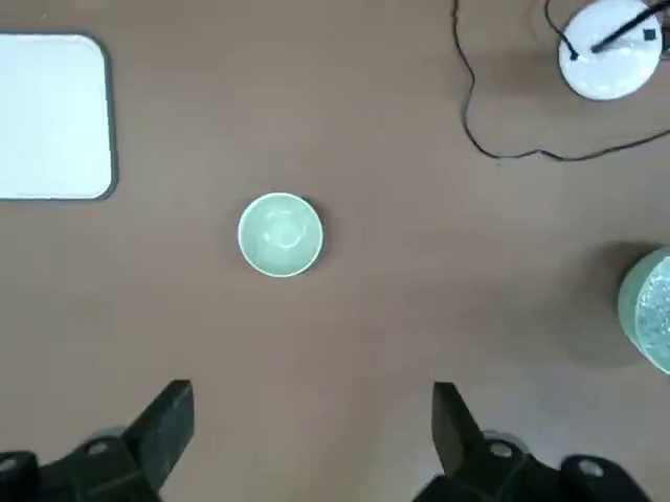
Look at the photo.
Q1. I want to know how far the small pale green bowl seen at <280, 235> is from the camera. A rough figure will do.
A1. 63 centimeters

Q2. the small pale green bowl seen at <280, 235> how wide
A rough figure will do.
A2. 12 centimeters

